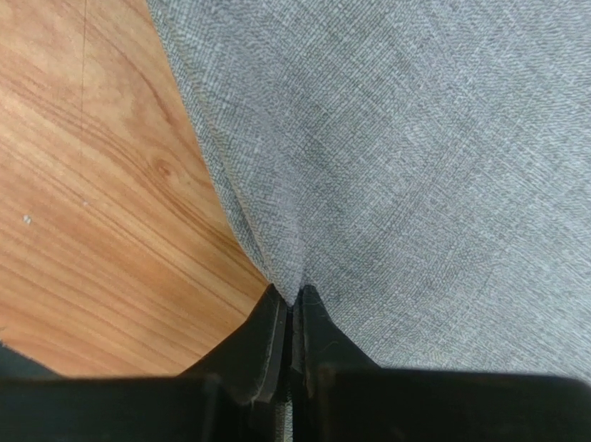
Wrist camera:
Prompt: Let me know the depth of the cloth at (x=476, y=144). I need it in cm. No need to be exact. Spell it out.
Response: Fifteen centimetres.

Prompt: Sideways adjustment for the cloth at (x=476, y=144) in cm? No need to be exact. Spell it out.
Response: Six centimetres right.

